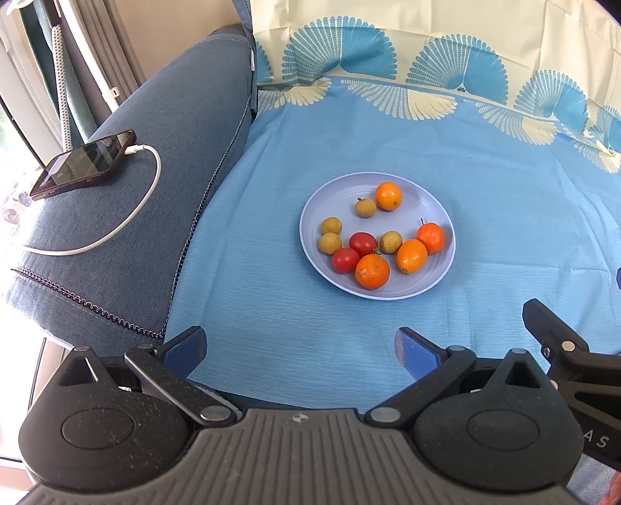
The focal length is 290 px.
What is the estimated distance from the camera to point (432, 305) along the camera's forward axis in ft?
0.996

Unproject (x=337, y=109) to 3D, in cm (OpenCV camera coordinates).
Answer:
(7.0, -30.0, 51.5)

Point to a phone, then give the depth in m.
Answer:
(83, 164), 0.244 m

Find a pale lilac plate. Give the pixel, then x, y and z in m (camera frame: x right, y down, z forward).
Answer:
[392, 291], at (0.102, 0.033, 0.312)

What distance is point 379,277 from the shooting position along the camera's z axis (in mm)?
304

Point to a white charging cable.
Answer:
[128, 217]

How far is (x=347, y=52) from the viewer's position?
0.499 metres

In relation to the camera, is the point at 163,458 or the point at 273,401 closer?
the point at 163,458

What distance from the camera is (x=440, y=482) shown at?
3.7 cm

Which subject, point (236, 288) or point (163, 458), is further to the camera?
point (236, 288)

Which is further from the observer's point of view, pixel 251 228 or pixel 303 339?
pixel 251 228

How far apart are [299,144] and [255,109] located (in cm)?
19.4

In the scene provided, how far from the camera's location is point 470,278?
314 mm

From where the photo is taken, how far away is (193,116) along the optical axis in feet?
1.178

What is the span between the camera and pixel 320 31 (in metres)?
0.472

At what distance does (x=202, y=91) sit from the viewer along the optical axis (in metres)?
0.387

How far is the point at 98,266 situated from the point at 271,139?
1.190ft

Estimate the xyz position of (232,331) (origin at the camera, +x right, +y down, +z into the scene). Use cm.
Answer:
(-7.5, 7.5, 30.1)

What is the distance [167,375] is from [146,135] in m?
0.329

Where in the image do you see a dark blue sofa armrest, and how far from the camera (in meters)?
[163, 186], 0.294 meters

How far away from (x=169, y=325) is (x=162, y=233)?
10.0 cm
